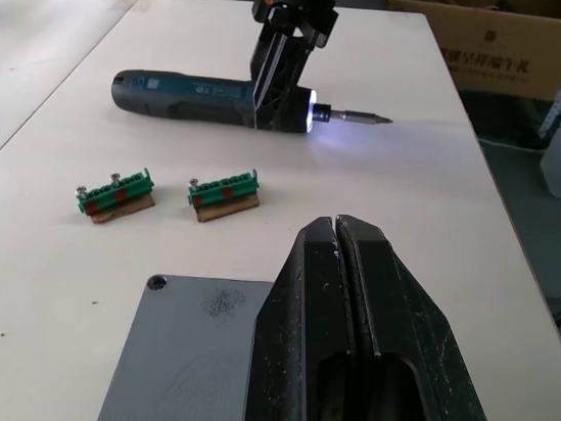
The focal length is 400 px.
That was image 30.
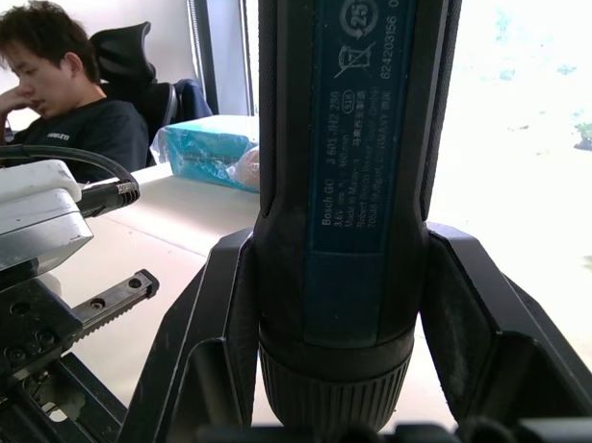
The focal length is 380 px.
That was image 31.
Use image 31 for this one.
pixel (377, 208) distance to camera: 2.7 in
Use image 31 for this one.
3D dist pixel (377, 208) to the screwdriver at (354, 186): 0.2 in
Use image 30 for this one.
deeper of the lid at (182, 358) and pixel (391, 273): the lid at (182, 358)
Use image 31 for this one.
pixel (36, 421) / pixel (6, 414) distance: 0.4 in
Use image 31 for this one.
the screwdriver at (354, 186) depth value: 2.6 in
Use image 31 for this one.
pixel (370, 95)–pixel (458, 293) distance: 1.5 in
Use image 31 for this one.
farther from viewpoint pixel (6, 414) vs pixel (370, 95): pixel (6, 414)
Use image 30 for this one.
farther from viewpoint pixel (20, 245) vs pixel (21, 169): pixel (21, 169)
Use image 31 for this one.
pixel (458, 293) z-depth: 2.6 in
